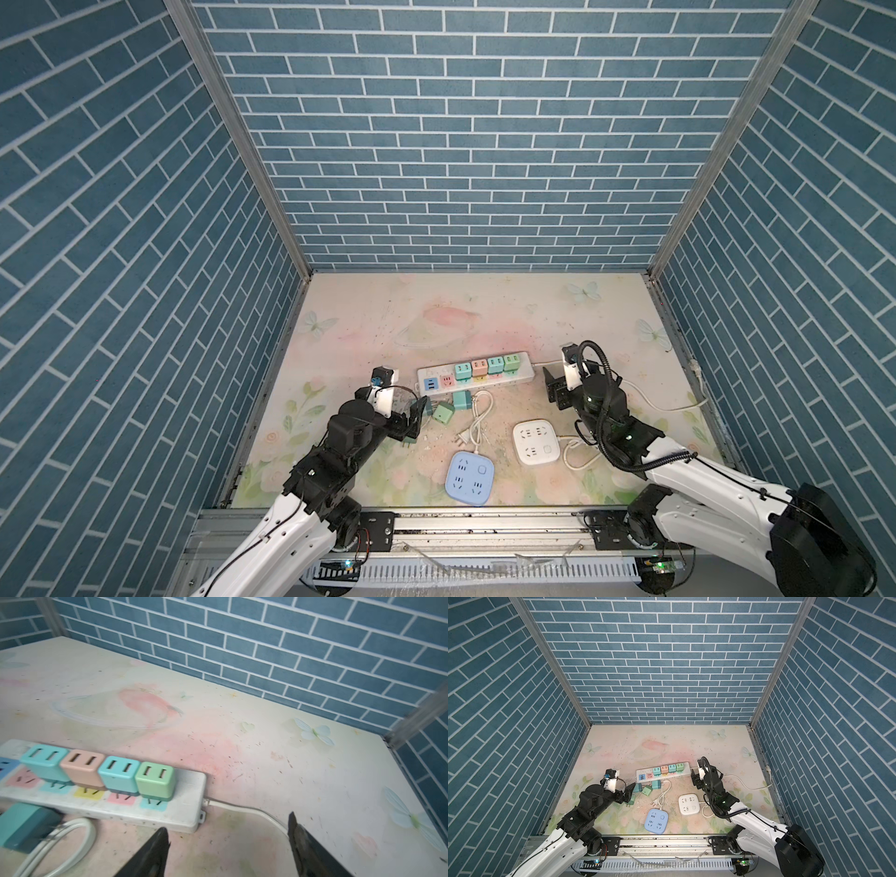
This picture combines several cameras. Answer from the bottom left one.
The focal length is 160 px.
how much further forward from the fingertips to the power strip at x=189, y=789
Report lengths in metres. About 0.121 m
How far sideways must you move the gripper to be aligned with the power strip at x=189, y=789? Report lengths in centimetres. Left: 5.5 cm
